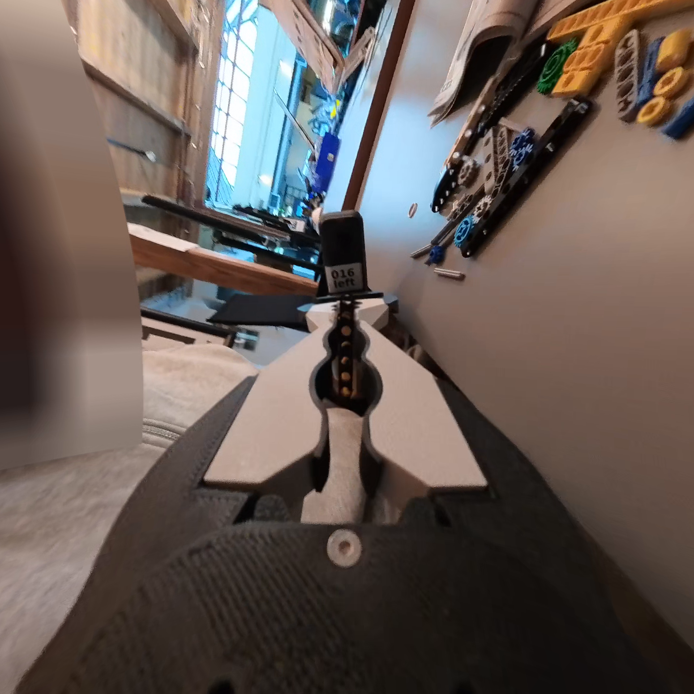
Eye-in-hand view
Q: How far from the camera would you say the point at (500, 345) is?
A: About 15.1 cm.
Q: How far off is the point at (392, 114) from whoever took this picture?
A: About 56.3 cm.
Q: How far away does the point at (223, 222) sit from the point where this was shot?
A: About 77.3 cm.
Q: between the point at (536, 425) and the point at (531, 63) which is further from camera
A: The point at (531, 63).
Q: Please verify whether the lens is less than 10 cm from the point at (462, 357). Answer yes or no.
A: No.
